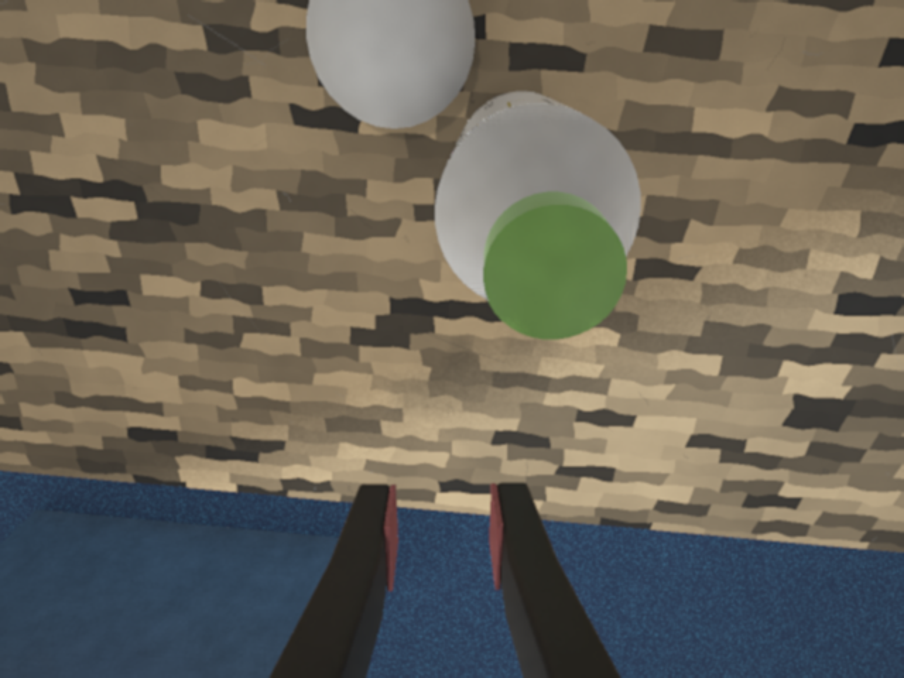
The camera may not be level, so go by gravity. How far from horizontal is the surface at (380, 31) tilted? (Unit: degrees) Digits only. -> 5
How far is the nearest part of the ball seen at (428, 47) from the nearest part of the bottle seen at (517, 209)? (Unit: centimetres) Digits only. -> 1.1
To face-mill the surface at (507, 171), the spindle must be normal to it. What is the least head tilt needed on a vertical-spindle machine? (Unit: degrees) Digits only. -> 63
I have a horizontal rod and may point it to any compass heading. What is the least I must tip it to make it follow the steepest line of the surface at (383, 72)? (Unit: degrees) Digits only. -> 23
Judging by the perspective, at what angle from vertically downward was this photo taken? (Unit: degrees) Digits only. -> 26
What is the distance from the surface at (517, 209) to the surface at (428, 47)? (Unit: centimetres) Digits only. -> 11.4
